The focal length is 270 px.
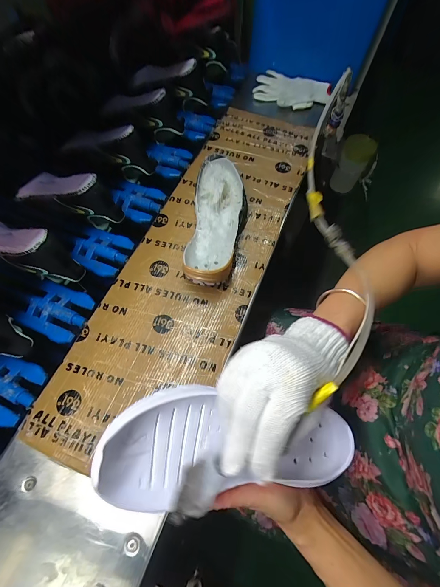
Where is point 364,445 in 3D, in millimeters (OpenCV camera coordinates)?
(182, 192, 338)

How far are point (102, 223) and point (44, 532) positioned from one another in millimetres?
508

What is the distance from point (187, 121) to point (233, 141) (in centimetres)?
15.0

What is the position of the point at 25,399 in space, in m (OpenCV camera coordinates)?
(-0.302, 0.164, 0.417)

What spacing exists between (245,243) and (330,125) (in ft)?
1.19

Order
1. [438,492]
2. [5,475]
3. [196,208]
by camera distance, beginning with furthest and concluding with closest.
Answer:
[196,208]
[5,475]
[438,492]

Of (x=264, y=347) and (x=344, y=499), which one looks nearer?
(x=264, y=347)

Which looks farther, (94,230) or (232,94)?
(232,94)

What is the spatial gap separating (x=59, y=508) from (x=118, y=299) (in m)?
0.28

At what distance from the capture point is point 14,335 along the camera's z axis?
0.42 meters

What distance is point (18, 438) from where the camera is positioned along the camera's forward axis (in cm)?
36.7

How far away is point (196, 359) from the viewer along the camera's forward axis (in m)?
0.41

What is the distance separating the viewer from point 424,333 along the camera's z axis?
0.45 metres

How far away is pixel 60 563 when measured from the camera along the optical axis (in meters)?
0.32

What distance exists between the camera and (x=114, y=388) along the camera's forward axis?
392mm

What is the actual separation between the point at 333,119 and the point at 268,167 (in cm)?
18.5

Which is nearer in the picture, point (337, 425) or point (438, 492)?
point (438, 492)

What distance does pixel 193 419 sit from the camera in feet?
0.85

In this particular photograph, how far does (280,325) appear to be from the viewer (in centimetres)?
56.0

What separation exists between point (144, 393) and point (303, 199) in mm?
923

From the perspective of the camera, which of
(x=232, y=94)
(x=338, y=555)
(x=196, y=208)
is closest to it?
(x=338, y=555)

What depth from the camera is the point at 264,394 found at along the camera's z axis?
20.3cm

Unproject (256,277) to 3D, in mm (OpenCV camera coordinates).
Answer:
(64, -29, 471)
